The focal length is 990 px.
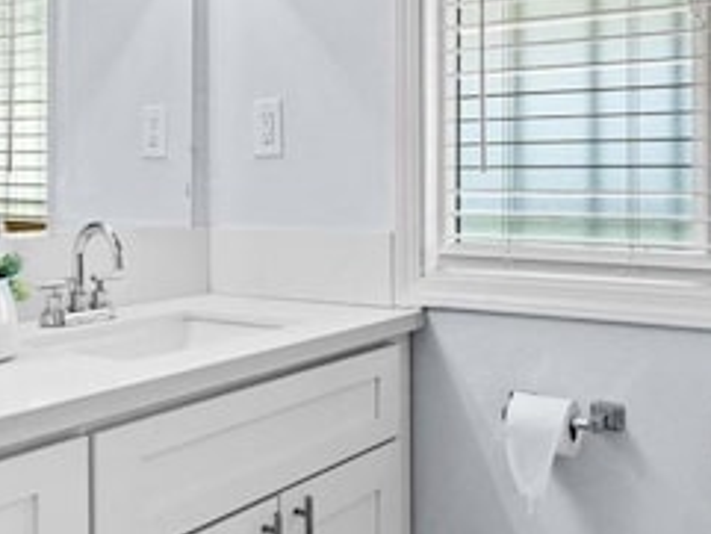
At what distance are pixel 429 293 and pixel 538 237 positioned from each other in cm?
24

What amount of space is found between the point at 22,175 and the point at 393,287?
75 centimetres

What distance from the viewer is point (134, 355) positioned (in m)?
1.83

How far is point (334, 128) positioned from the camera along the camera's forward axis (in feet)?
6.65

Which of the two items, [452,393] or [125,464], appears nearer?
[125,464]

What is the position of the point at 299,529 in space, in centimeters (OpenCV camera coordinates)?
(-9, 42, 161)

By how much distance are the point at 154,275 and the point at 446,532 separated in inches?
31.1

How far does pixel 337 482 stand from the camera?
1718 mm

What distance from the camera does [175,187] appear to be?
2.14 metres

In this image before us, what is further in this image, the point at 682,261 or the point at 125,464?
the point at 682,261

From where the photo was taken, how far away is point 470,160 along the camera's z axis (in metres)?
1.93

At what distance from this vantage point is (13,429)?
3.63 feet

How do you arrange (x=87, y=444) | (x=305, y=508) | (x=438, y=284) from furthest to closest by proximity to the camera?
(x=438, y=284), (x=305, y=508), (x=87, y=444)

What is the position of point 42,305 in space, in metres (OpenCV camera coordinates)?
(-0.59, 0.07, 1.83)

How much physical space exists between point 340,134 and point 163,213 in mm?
427

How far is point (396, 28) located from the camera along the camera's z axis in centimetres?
193

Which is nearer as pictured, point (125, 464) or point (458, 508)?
point (125, 464)

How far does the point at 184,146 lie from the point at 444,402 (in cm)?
80

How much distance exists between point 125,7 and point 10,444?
1189 mm

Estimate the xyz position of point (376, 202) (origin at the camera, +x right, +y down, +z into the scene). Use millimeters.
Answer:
(40, -134, 1990)

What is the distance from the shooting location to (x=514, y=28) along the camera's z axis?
1.86 meters

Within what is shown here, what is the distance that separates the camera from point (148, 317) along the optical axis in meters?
1.88

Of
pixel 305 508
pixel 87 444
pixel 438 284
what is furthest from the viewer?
pixel 438 284
